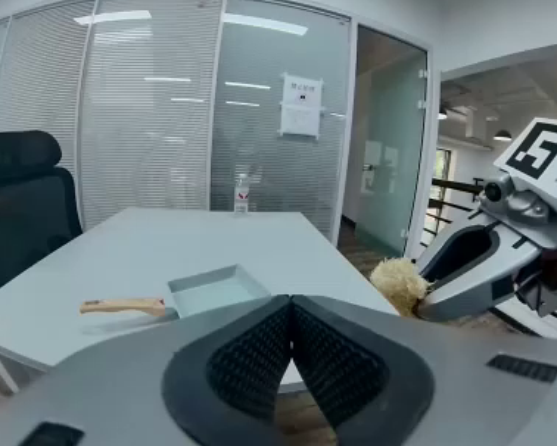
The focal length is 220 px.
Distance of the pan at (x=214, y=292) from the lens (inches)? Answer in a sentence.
The pan at (x=214, y=292) appears at a camera distance of 19.1 in.
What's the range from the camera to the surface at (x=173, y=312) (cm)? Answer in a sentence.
The surface at (x=173, y=312) lies at roughly 37.8 cm from the camera.
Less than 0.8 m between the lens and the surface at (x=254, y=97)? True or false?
False.
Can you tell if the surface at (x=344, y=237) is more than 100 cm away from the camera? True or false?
True.
